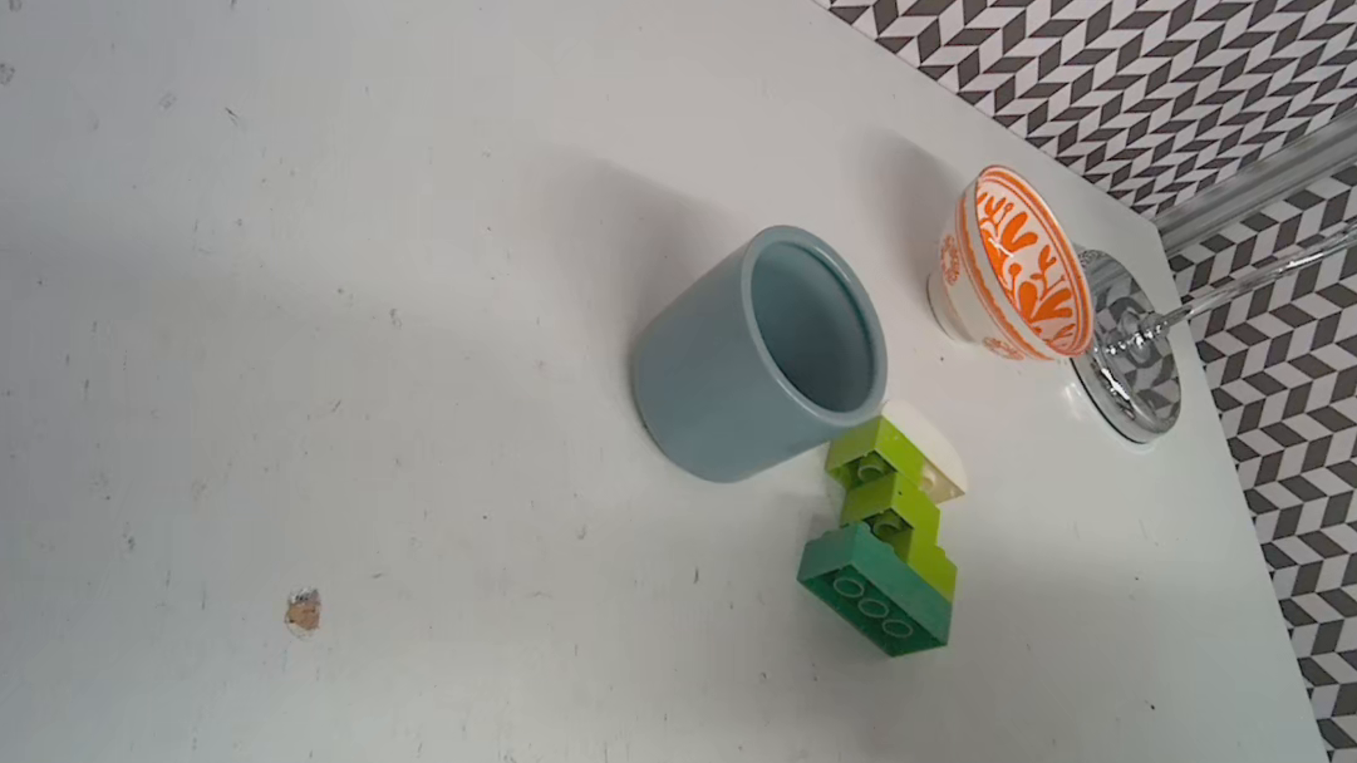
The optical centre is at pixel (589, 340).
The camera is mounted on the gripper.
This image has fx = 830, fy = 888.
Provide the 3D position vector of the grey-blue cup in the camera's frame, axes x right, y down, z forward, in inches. (1.3, -0.5, 11.6)
